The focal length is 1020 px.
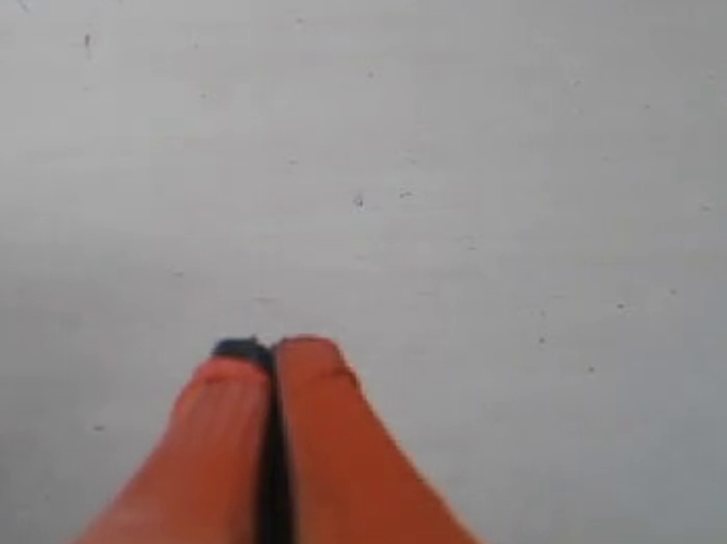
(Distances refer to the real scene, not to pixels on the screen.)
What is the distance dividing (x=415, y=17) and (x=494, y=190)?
5.69 inches

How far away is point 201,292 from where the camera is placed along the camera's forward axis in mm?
373

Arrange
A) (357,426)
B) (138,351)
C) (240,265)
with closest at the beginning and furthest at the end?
(357,426)
(138,351)
(240,265)

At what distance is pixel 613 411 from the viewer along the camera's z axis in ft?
1.117

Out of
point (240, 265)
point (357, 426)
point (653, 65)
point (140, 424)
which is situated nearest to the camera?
point (357, 426)

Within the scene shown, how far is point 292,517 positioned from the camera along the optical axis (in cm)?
9.7

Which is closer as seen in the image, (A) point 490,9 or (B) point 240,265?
(B) point 240,265

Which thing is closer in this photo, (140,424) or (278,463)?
(278,463)

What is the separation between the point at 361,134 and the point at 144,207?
10.1 cm

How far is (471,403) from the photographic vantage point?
0.341 meters

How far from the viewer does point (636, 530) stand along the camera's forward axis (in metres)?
0.310

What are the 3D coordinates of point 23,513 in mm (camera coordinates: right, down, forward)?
(-100, 70, 306)

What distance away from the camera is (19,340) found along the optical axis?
1.161 ft

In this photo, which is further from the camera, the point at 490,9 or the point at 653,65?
the point at 490,9

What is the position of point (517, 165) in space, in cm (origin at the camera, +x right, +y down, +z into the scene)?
(6.4, -4.4, 43.1)

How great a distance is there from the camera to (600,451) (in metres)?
0.329

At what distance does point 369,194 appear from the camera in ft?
1.364

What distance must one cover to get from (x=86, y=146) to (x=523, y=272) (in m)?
0.193

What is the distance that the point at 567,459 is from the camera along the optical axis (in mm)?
326

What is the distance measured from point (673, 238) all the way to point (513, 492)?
13.5 cm

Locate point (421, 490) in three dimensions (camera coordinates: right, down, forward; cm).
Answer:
(0.5, 1.8, 8.9)

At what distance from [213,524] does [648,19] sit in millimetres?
489

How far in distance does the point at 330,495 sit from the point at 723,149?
0.394 meters
